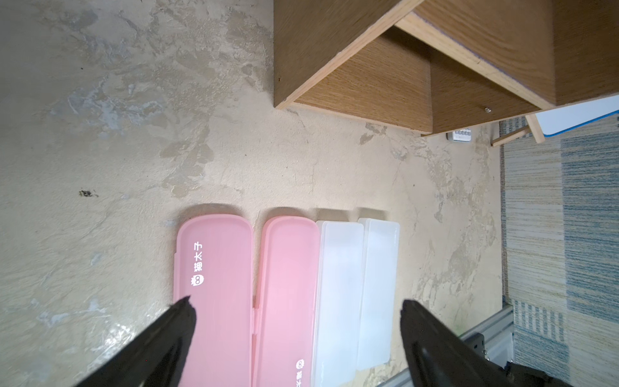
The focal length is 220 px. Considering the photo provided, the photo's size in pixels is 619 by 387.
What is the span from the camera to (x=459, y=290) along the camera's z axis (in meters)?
0.48

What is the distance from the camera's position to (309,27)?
20.1 cm

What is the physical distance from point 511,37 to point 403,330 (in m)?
0.26

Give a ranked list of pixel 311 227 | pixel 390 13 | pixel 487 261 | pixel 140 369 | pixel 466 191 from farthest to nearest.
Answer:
1. pixel 487 261
2. pixel 466 191
3. pixel 311 227
4. pixel 390 13
5. pixel 140 369

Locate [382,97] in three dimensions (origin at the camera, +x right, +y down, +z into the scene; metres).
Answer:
(0.126, -0.133, 0.336)

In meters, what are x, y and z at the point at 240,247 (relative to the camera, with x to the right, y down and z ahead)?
(-0.064, 0.058, 0.227)

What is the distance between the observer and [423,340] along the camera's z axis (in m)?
0.08

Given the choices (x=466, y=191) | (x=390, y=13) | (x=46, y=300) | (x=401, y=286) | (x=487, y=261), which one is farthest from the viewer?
(x=487, y=261)

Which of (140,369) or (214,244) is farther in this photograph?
(214,244)

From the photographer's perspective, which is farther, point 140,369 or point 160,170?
point 160,170

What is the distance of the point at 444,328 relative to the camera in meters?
0.08

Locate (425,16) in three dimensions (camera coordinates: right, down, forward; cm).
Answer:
(7.7, -9.9, 13.3)

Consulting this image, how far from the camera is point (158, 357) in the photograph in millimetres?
70

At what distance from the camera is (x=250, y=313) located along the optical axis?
232 millimetres

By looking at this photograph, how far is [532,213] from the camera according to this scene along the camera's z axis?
22.86 inches

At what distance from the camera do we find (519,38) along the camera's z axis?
0.21m

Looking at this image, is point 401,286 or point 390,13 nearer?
point 390,13

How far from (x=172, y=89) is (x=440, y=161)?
1.591ft

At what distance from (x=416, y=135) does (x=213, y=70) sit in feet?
1.19

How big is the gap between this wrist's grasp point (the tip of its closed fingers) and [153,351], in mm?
54

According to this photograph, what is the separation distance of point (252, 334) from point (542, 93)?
1.327 feet

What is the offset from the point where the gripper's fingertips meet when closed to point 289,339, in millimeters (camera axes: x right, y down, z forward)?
(-15, 115, 158)

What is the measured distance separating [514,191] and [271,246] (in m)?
0.74

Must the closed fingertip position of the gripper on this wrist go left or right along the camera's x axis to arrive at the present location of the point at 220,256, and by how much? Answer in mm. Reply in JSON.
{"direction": "left", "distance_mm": 81}

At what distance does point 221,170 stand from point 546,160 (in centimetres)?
79.6

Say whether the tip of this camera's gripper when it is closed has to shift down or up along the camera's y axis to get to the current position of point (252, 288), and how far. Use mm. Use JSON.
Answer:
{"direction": "down", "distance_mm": 51}

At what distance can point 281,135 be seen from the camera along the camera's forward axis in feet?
0.90
